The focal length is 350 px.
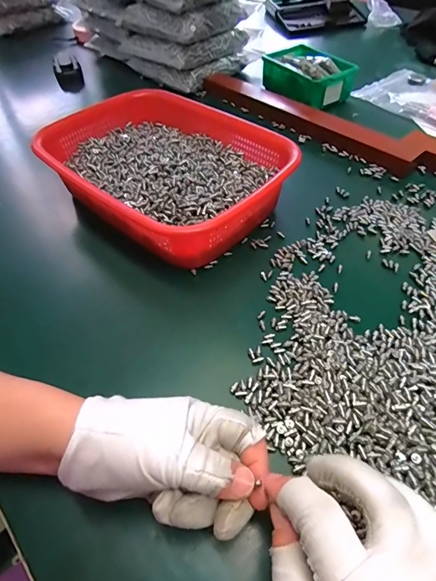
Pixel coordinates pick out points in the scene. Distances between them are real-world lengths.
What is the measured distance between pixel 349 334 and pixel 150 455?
0.665 feet

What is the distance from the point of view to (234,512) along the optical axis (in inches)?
7.51

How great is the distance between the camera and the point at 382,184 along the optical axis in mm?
457

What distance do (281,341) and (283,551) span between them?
6.48 inches

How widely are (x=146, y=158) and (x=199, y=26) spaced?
0.340 m

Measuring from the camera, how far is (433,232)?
39.0 centimetres

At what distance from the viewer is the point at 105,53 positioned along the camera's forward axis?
0.819 metres

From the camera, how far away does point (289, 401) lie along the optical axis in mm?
269

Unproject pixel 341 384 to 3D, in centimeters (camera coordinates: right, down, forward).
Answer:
(9.8, 7.5, 27.7)

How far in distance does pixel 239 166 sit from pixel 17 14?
920 mm

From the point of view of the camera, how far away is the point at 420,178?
45.7 centimetres

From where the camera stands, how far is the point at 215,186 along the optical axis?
388 millimetres

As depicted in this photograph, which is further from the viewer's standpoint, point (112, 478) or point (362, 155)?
point (362, 155)

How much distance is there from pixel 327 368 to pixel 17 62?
47.19 inches

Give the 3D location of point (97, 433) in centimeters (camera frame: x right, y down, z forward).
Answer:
(-6.8, 8.0, 19.6)

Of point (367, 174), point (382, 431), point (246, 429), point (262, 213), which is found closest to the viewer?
point (246, 429)

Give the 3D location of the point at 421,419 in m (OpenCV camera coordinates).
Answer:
(0.149, 0.095, 0.256)

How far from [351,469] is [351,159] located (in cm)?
44.2

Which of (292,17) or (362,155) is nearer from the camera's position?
(362,155)

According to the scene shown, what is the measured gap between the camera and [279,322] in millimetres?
322

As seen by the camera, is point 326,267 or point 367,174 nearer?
point 326,267

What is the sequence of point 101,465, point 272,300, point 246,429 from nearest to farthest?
point 101,465, point 246,429, point 272,300

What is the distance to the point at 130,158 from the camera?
16.95 inches
